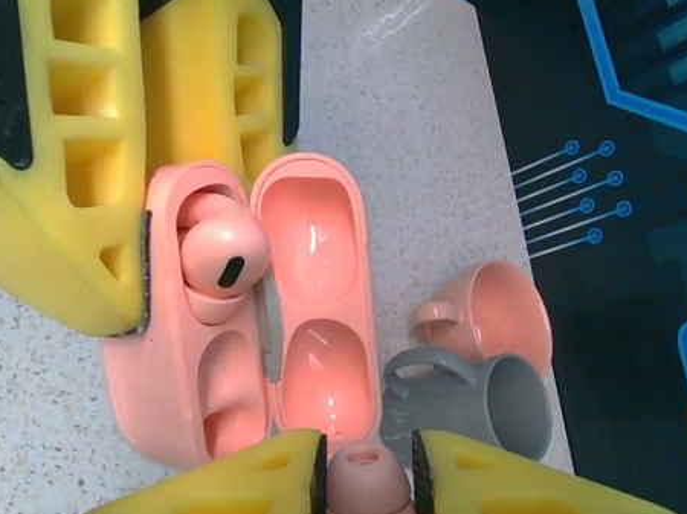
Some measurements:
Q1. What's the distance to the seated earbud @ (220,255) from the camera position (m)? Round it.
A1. 0.10 meters

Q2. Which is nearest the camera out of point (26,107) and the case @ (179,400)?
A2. point (26,107)

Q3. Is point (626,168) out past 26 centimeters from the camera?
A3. yep

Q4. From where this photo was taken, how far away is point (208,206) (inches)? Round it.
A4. 4 inches

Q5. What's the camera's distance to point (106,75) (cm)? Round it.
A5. 9 centimeters

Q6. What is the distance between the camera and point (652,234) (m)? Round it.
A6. 0.62 meters

